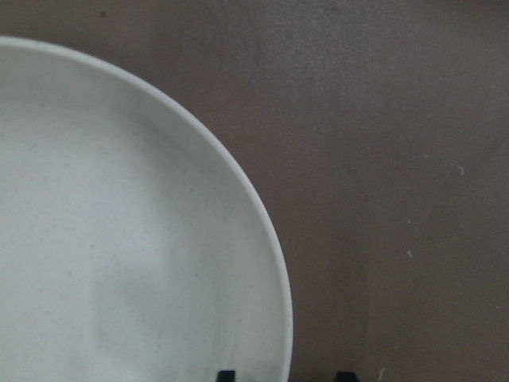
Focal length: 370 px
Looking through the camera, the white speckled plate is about 16.0 centimetres away.
